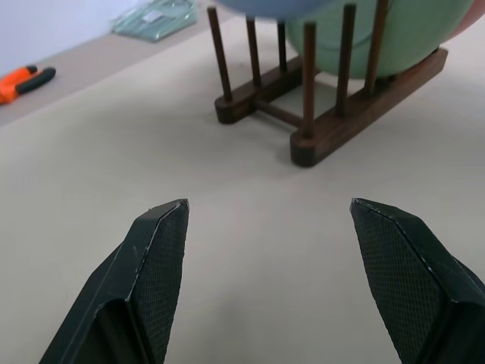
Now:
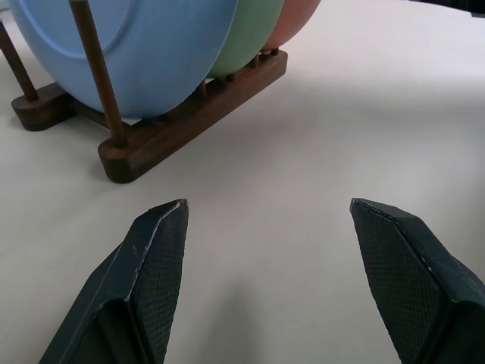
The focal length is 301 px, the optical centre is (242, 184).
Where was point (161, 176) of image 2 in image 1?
[338, 163]
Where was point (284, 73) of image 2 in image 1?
[441, 70]
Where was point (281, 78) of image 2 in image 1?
[438, 75]
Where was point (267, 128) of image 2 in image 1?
[431, 124]
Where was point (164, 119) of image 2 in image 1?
[339, 115]
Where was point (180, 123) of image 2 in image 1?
[353, 118]
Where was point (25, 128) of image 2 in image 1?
[219, 122]
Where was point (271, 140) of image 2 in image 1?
[436, 136]
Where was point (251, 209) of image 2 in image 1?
[427, 196]
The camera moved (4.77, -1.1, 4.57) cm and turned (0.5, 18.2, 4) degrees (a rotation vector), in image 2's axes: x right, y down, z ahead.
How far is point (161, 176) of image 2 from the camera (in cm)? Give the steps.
Same point in image 1: (338, 163)
Lens distortion: small
With the camera's turn undone = (338, 163) rotated by (-0.5, -18.2, -4) degrees = (238, 164)
Shift in x = 238 − 161 = 77 px
Pixels from centre = 238 − 242 = -4 px
Depth = (focal length × move right − pixels from centre × move ahead) ÷ shift = (301 × 4.77 − (-4) × 4.57) ÷ 77 = (1435.77 − (-18.28)) ÷ 77 = 1454.05 ÷ 77 = 18.9 cm
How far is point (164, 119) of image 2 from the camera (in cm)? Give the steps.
Same point in image 1: (339, 115)
Lens distortion: small
With the camera's turn undone = (339, 115) rotated by (-0.5, -18.2, -4) degrees = (236, 118)
Shift in x = 236 − 164 = 72 px
Pixels from centre = 236 − 242 = -6 px
Depth = (focal length × move right − pixels from centre × move ahead) ÷ shift = (301 × 4.77 − (-6) × 4.57) ÷ 72 = (1435.77 − (-27.42)) ÷ 72 = 1463.19 ÷ 72 = 20.3 cm
